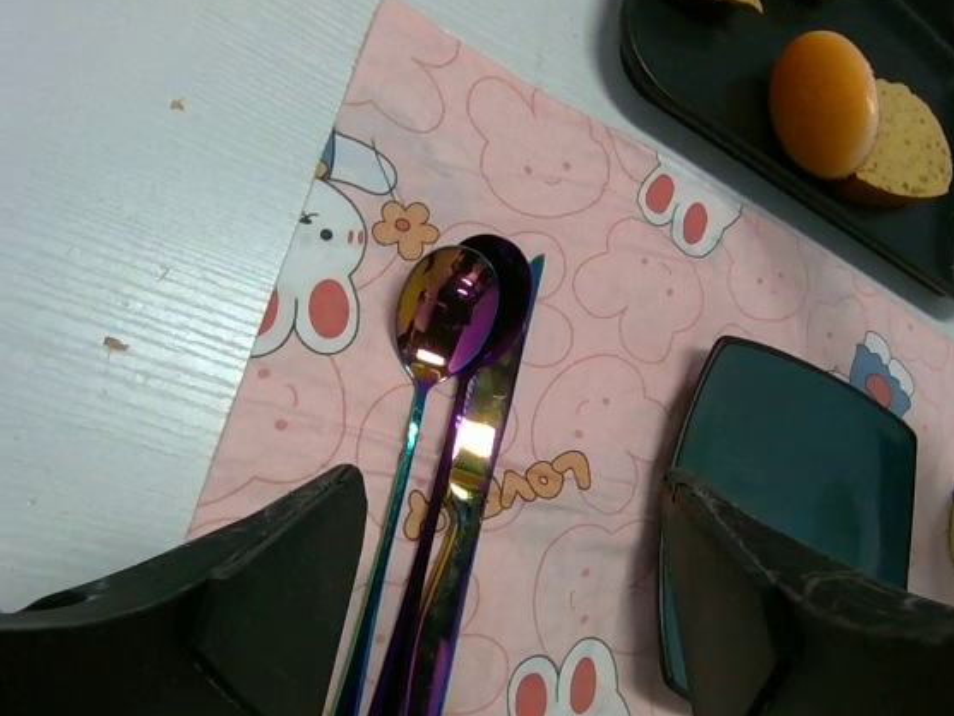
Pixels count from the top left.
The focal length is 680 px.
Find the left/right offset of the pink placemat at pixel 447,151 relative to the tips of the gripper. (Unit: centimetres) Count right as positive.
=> -3.4
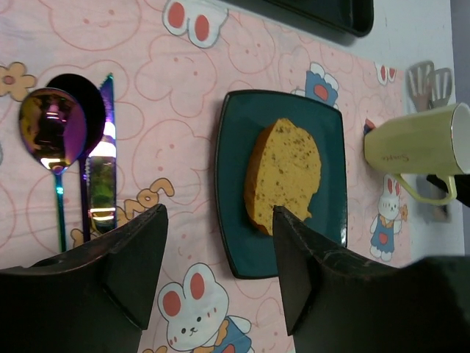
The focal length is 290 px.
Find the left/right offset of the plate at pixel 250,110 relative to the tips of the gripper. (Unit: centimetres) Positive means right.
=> 2.4
